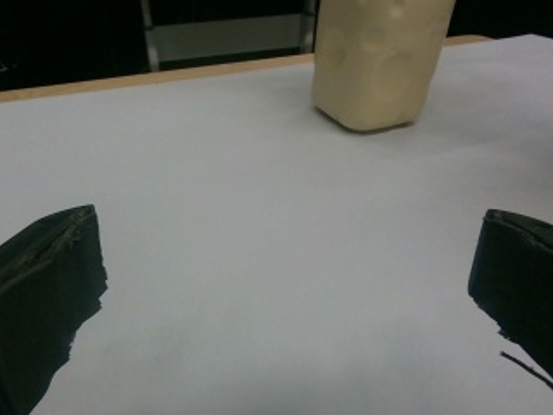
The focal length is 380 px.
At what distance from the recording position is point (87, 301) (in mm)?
77

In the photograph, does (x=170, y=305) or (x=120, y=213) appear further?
(x=120, y=213)

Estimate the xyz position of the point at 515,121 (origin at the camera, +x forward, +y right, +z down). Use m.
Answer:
(0.363, 0.222, -0.080)

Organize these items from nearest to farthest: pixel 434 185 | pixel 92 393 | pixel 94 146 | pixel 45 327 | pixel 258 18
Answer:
1. pixel 45 327
2. pixel 92 393
3. pixel 434 185
4. pixel 94 146
5. pixel 258 18

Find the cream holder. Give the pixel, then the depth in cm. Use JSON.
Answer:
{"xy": [379, 59], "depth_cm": 28.6}

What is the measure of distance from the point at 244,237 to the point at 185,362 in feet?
0.268

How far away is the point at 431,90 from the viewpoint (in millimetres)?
418

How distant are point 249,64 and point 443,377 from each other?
473 millimetres

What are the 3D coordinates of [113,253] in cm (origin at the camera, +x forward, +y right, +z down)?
(20.5, -9.2, 2.6)

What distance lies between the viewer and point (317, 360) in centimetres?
16.2

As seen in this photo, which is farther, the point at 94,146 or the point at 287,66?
the point at 287,66

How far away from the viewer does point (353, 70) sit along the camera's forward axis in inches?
11.69

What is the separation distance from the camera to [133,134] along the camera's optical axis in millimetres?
316

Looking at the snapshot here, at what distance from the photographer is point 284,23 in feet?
5.862

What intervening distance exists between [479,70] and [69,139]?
0.470 m

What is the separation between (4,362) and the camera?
0.178 feet

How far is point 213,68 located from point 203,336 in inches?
17.11

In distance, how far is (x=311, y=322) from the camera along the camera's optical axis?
177 mm
